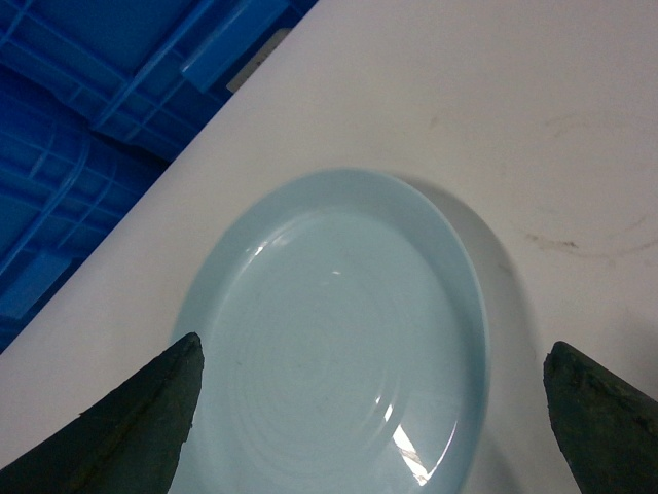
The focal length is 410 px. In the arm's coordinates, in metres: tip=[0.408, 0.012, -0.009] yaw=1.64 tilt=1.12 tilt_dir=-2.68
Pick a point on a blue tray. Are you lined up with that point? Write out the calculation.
Blue tray: at (329, 350)
Where the gripper would land if lowered straight down: (470, 384)
Offset right in the picture: about -0.065 m
Offset up in the picture: about 0.021 m
Picture right, in the arm's axes = (cos(yaw), sin(yaw)) = (cos(1.64), sin(1.64)) = (-0.069, 0.998)
Picture up, in the arm's axes = (-sin(yaw), cos(yaw)) = (-0.998, -0.069)
Move = offset right * picture right + offset up * picture up = -0.065 * (-0.069, 0.998) + 0.021 * (-0.998, -0.069) = (-0.016, -0.066) m
Goal = tip + move = (0.408, 0.012) + (-0.016, -0.066) = (0.392, -0.054) m
Distance to move = sqrt((-0.016)^2 + (-0.066)^2) = 0.068 m
Lined up (within 0.02 m)? 0.068 >= 0.02, so no
